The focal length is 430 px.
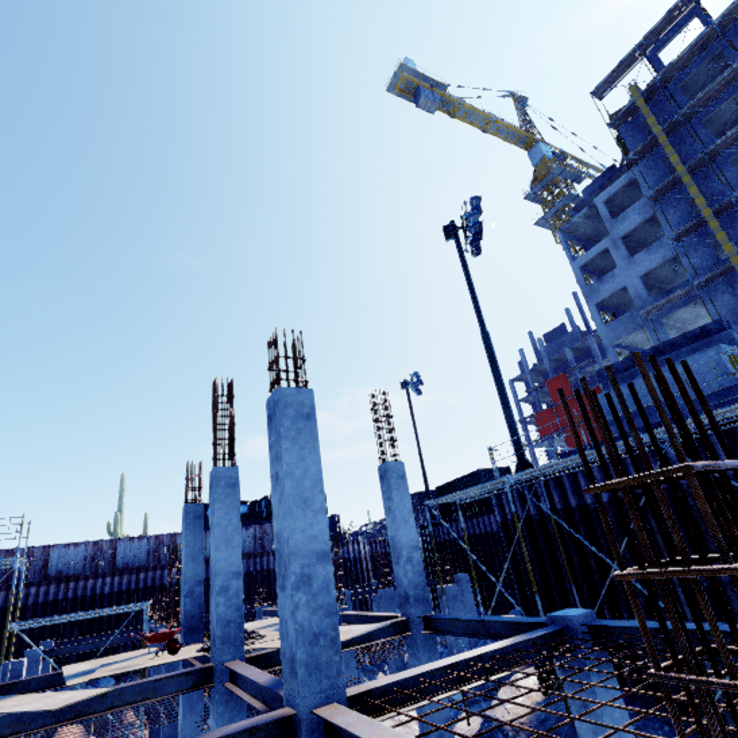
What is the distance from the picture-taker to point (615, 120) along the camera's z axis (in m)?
36.5

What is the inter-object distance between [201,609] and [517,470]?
11.4 m

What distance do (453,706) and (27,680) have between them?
40.9ft

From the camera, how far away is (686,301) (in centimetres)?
3202

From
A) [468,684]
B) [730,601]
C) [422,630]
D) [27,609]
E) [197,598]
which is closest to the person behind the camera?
[468,684]

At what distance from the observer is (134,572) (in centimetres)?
2870

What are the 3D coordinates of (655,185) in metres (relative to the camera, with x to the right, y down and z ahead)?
(22.38, -14.32, 34.61)

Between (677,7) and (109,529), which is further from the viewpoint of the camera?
(109,529)

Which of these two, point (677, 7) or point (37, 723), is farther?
point (677, 7)

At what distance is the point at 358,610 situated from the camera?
34.8 m

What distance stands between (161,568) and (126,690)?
24830 mm

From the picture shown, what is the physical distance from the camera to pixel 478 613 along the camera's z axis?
988 inches

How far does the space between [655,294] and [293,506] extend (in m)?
43.6

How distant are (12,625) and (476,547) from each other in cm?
2231

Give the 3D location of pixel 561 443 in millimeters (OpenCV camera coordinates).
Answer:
(32049, 12538, 72528)

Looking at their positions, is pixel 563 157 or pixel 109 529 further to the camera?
pixel 563 157

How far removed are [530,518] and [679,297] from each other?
26.9 meters

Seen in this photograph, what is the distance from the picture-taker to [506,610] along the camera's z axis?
2418cm

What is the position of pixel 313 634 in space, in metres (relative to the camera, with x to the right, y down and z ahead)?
(-0.71, 3.36, 5.38)

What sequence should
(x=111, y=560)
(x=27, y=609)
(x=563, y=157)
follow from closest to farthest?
(x=27, y=609)
(x=111, y=560)
(x=563, y=157)

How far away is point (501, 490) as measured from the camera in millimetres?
14598

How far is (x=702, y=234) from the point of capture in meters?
31.5

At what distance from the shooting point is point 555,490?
13.0m
